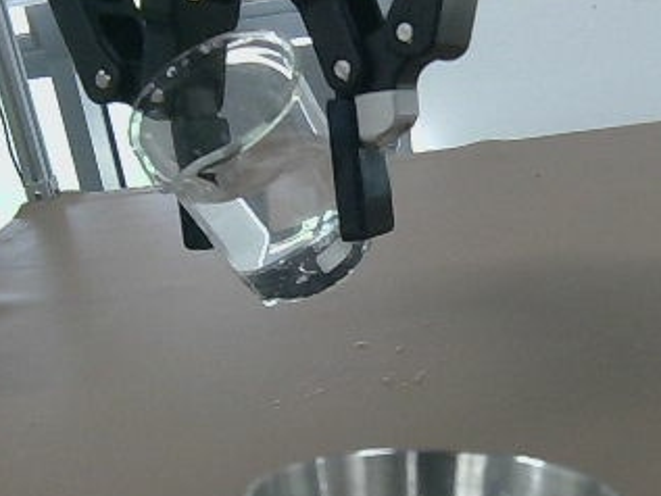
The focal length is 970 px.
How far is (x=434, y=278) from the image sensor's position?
795mm

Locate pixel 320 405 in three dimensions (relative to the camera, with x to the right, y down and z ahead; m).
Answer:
(-0.007, 0.101, 0.613)

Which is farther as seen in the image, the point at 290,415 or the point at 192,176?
the point at 290,415

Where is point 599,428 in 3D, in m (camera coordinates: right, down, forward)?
(0.151, 0.101, 0.536)

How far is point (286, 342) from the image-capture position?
0.716 m

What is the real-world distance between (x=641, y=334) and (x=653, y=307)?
4.5cm

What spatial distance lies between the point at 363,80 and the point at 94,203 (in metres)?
1.003

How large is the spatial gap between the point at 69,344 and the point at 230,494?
298mm

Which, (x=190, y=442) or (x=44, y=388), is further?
(x=44, y=388)

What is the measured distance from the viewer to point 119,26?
30.1cm

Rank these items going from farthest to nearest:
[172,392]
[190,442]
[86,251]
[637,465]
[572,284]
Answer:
[86,251]
[572,284]
[172,392]
[190,442]
[637,465]

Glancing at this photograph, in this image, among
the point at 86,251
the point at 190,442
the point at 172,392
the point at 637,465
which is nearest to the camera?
the point at 637,465

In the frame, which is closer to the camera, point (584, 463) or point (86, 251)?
point (584, 463)

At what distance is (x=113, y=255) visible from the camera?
997 millimetres

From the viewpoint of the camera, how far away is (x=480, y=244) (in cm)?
85.6

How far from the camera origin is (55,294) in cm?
90.3

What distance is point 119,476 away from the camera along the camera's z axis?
22.26 inches

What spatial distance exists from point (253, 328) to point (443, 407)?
0.702 ft

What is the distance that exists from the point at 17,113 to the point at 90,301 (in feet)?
1.349

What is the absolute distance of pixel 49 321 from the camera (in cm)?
83.8

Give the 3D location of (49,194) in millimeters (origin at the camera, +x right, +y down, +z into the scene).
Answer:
(-357, -66, 1247)

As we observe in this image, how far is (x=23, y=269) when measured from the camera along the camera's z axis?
997 mm

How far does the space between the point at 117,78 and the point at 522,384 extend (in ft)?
1.235
